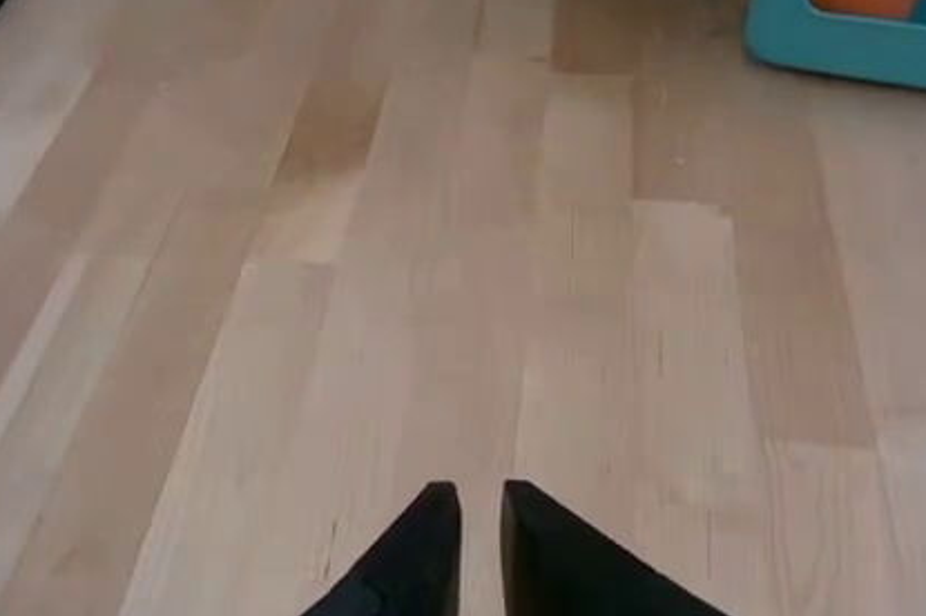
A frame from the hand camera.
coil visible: No
